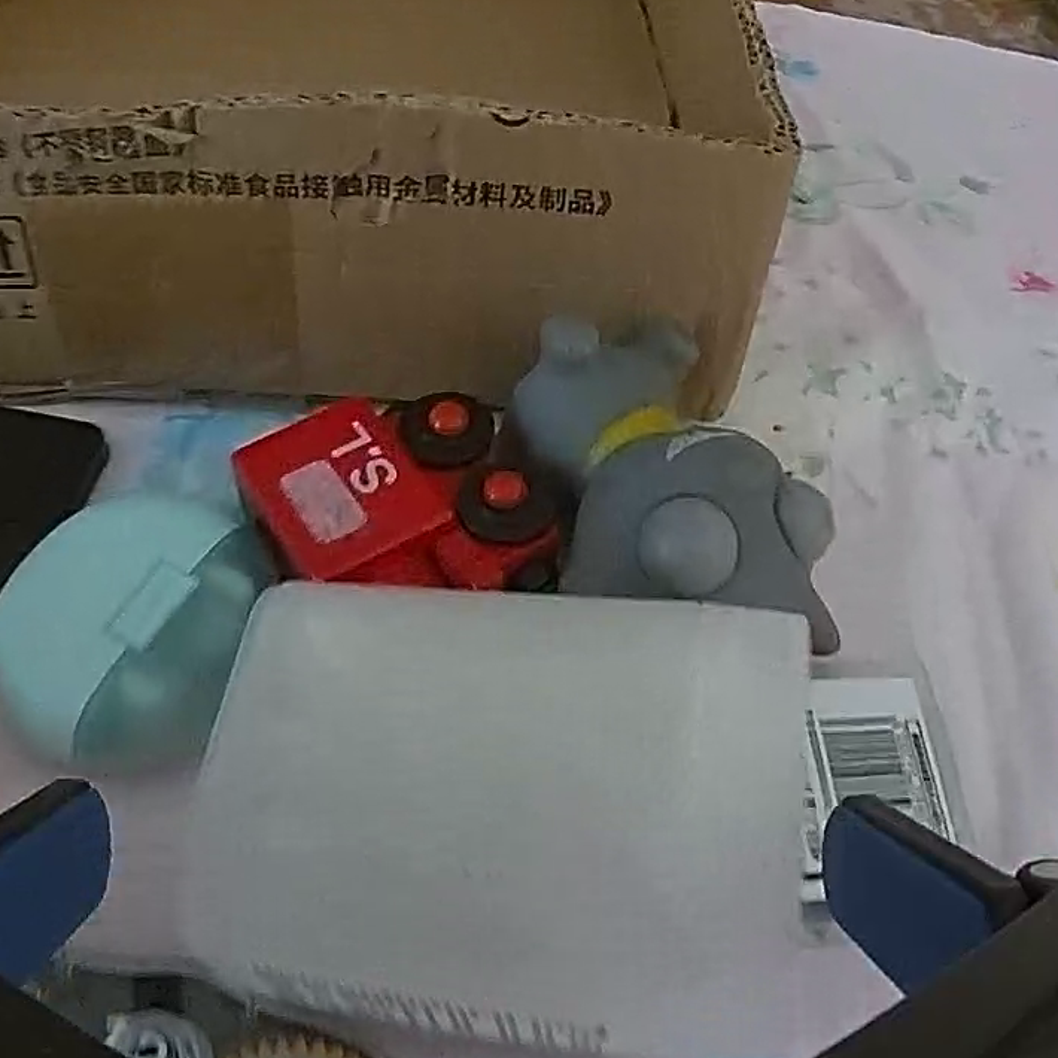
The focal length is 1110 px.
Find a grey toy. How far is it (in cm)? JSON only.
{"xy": [684, 510], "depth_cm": 18.5}
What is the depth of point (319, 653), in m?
0.16
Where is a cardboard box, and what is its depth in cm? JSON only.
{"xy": [237, 106], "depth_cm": 18.8}
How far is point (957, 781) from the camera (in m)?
0.19
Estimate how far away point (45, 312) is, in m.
0.23
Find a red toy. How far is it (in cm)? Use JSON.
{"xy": [403, 496], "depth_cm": 20.1}
